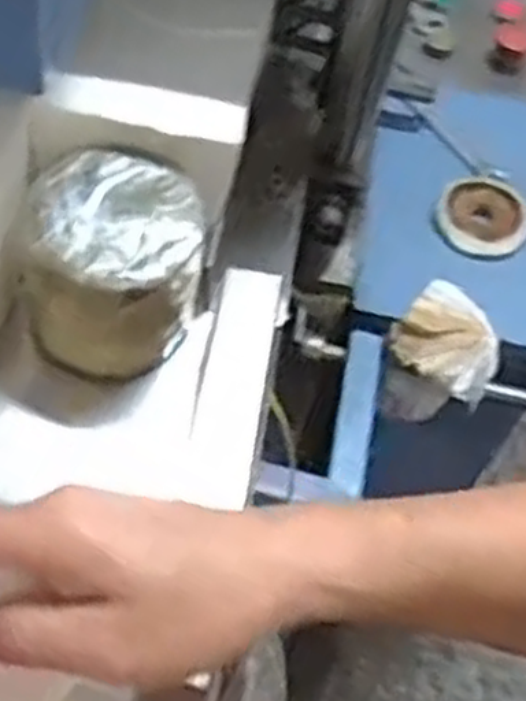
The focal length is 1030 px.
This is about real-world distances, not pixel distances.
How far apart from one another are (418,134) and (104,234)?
46.5 cm

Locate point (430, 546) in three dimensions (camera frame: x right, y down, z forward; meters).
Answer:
(0.058, 0.068, 0.383)

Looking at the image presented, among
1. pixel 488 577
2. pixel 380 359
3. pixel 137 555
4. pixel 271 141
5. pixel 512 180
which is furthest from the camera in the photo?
pixel 512 180

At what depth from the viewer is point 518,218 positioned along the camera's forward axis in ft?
2.854

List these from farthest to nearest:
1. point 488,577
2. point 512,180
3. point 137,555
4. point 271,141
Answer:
point 512,180 → point 271,141 → point 488,577 → point 137,555

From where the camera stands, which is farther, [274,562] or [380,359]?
[380,359]

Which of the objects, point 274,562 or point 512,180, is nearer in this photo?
point 274,562

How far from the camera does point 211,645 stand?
1.166 feet

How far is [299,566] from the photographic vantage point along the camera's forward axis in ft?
1.206

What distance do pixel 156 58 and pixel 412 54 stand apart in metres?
0.454

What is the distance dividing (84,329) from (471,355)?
339mm

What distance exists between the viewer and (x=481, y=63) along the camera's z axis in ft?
3.160

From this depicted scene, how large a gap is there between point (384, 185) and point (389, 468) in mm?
235

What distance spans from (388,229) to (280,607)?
53.2 centimetres

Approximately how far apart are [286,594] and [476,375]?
45.3 centimetres

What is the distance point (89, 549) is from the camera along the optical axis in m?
0.346

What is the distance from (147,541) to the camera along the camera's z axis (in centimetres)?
34.9

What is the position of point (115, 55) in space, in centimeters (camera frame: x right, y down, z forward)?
(-8.1, -16.2, 54.8)

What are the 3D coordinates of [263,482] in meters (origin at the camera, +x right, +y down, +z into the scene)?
(-0.001, 0.089, 0.731)

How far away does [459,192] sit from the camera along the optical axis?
89.0cm

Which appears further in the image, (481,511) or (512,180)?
(512,180)

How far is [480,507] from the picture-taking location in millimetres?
400

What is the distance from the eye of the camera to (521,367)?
83.8cm
